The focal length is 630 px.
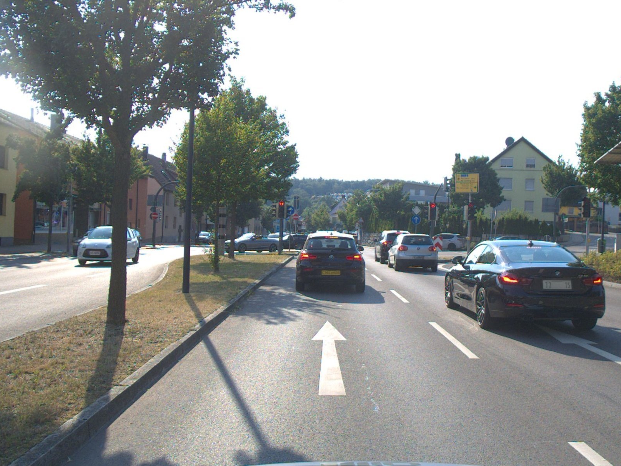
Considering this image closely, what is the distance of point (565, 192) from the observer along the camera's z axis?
68504 millimetres

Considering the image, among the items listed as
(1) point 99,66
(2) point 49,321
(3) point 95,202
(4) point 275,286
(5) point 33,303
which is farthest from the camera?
(3) point 95,202

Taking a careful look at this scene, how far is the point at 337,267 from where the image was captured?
49.9ft

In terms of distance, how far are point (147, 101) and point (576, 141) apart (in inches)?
869

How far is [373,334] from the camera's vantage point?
365 inches

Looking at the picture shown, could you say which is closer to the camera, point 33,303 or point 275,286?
point 33,303

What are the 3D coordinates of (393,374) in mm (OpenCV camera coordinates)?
(886, 1445, 6670)

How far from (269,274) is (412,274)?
18.7 feet

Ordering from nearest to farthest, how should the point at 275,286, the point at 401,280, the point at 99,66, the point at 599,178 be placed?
the point at 99,66 < the point at 275,286 < the point at 401,280 < the point at 599,178

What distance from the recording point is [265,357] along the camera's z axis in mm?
7483

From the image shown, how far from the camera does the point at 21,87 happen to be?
7400 mm

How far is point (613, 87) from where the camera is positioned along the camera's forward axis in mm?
26043

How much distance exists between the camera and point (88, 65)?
322 inches

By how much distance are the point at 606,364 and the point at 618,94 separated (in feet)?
72.4

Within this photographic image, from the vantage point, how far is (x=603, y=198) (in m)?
26.4

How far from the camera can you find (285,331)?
940 cm

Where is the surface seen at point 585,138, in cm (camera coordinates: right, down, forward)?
(1155, -378, 2585)

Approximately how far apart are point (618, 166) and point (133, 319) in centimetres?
2248

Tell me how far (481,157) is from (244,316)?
2372 inches

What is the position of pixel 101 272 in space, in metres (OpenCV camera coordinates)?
(-7.01, 1.28, 21.39)

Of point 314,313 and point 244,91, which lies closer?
point 314,313

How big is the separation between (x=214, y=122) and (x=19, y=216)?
95.9 ft
